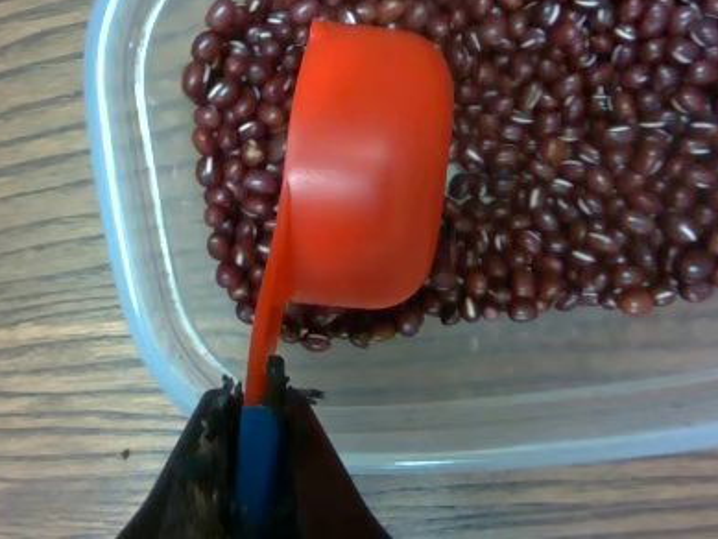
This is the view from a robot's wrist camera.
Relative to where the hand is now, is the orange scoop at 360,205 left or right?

right

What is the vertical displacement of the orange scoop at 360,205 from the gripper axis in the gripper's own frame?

up by 2.7 centimeters

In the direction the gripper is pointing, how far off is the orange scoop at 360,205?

2.5 centimeters

